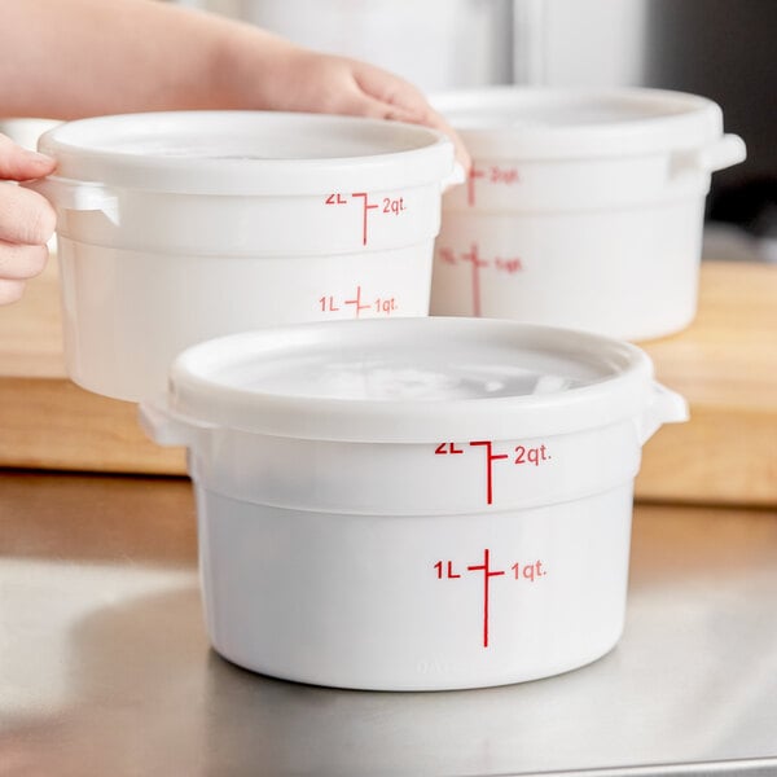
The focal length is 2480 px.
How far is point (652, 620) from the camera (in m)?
1.092
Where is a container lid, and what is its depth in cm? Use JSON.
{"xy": [409, 380], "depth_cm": 103.8}
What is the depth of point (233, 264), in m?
1.193
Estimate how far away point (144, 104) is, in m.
1.405
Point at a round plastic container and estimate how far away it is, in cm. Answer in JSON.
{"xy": [412, 496], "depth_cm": 96.8}
